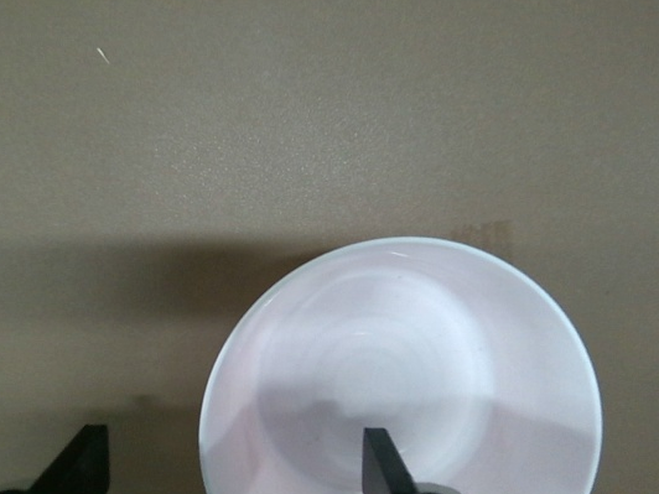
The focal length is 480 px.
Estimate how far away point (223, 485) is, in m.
0.149
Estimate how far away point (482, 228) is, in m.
0.182
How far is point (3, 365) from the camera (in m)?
0.181
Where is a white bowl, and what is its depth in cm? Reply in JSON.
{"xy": [418, 337], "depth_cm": 18.3}
